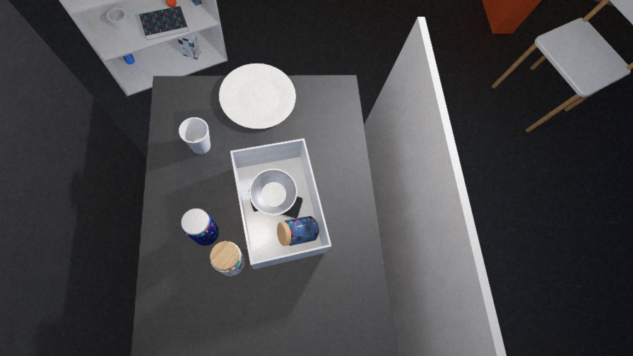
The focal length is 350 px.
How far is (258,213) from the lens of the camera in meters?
0.988

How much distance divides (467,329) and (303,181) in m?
0.564

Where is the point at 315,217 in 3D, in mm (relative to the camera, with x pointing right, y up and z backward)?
(-3, -114, -995)

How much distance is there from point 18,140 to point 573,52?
2.569 m

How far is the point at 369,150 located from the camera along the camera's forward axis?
1.509 meters

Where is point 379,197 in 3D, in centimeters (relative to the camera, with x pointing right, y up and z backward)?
(25.1, -7.8, -140.1)

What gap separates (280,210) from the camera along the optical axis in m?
0.901

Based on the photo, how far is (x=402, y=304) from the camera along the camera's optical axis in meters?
1.199

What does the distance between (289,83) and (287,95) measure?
0.039 meters

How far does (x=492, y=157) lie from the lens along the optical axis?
224.7 centimetres

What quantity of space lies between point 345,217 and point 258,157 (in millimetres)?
306

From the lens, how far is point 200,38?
7.524 ft

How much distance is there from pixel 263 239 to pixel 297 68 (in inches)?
63.75

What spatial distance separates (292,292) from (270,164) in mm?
369

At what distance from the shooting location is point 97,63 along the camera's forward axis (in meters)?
2.159

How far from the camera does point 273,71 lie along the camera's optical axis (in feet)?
3.735

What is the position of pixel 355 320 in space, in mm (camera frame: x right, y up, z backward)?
(104, -377, -924)

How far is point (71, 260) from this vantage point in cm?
102.3
